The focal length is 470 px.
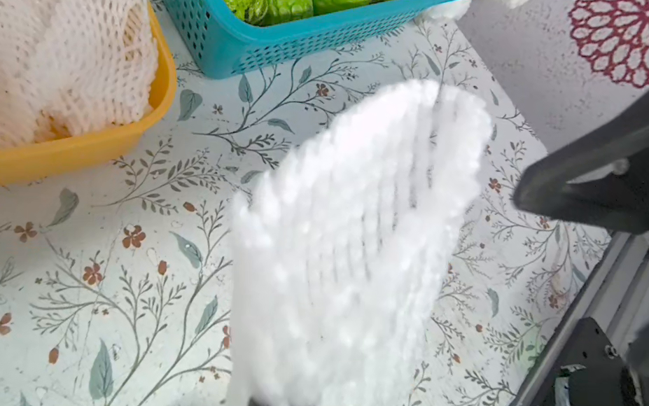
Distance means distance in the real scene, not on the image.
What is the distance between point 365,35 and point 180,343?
341 mm

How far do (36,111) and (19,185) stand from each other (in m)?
0.068

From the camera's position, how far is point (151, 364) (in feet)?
0.989

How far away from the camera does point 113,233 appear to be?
1.032 ft

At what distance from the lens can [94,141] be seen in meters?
0.266

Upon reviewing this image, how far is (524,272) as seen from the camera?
1.714 feet

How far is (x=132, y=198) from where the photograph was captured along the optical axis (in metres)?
0.330

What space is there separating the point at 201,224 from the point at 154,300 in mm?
62

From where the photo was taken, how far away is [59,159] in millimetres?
271

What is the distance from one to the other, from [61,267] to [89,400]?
77mm

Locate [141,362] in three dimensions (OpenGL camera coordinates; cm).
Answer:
(-11.6, -9.2, -29.8)

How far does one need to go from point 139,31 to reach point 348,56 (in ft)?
0.853

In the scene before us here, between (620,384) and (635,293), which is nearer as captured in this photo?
(620,384)

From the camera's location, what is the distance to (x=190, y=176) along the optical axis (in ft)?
1.178

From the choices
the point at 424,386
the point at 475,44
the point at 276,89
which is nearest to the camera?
the point at 424,386

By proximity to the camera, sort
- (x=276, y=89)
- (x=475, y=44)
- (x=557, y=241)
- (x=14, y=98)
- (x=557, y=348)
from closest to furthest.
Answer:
1. (x=14, y=98)
2. (x=276, y=89)
3. (x=557, y=348)
4. (x=557, y=241)
5. (x=475, y=44)

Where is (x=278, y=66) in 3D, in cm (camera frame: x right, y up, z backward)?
(-4.7, 12.7, -45.0)

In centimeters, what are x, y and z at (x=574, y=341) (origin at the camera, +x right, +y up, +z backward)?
(24.5, -12.6, -50.6)

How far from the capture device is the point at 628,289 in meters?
0.604

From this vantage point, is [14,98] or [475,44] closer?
[14,98]

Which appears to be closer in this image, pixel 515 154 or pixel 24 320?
pixel 24 320

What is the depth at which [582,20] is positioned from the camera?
610 mm

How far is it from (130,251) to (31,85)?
11.9 cm
